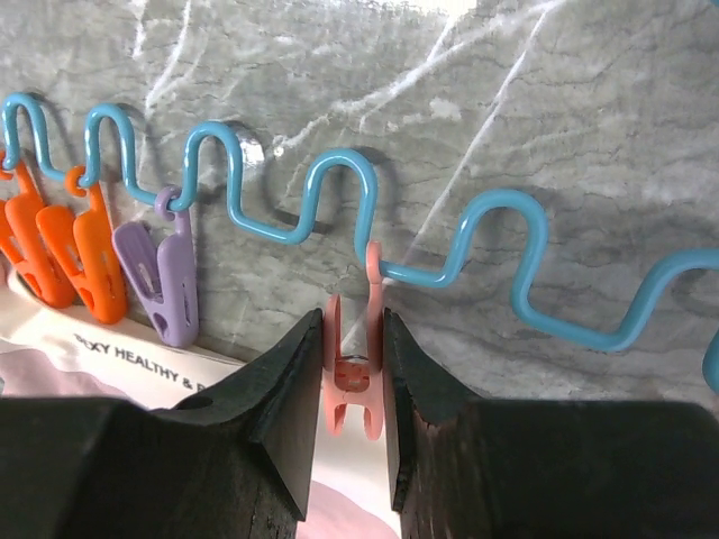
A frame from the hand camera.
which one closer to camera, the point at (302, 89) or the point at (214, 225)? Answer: the point at (302, 89)
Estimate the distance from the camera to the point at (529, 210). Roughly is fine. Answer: 5 inches
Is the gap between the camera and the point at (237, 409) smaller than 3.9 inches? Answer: yes
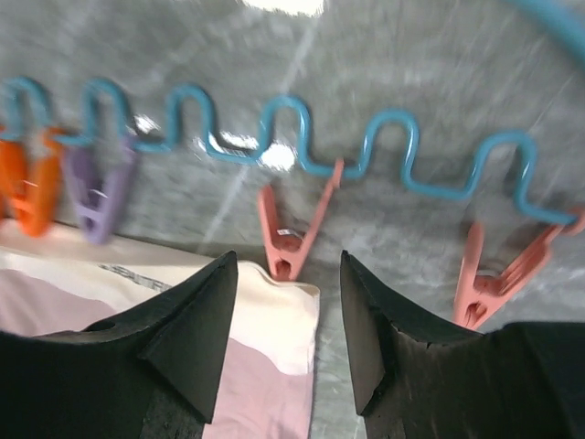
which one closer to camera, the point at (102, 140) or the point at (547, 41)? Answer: the point at (547, 41)
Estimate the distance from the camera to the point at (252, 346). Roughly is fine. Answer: 9 inches
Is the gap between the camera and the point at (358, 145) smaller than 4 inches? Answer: no
